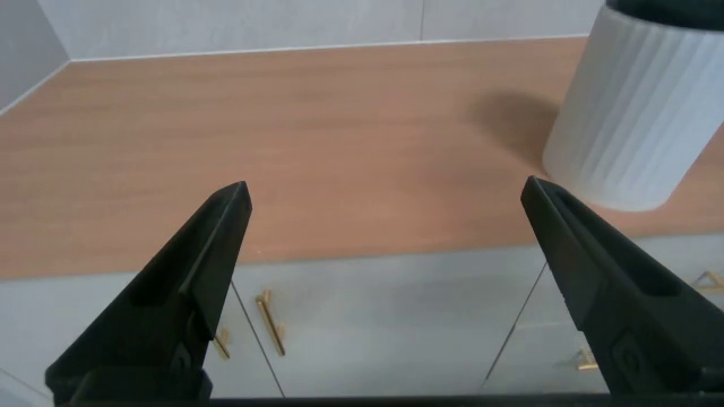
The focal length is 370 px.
**Question:** Checking: how far is the holder at [640, 113] from the pale cabinet doors at [373, 317]?
**Answer:** 40.6 centimetres

**Question:** what depth is the holder at [640, 113] at
**Answer:** 36.2 centimetres

**Question:** Estimate how far from the lens the spot at [523, 247] is.
**Answer:** 40.6 centimetres

**Question:** In terms of distance from the camera, does the pale cabinet doors at [373, 317] exceed the spot at [660, 107]? Return a boolean.
**Answer:** True

**Question:** I'm checking: the spot at [424, 219] further than 80 centimetres from the camera? Return a boolean.
**Answer:** False

**Question:** Tell me if the spot at [247, 34] is farther away than the spot at [602, 153]. Return a boolean.
**Answer:** True

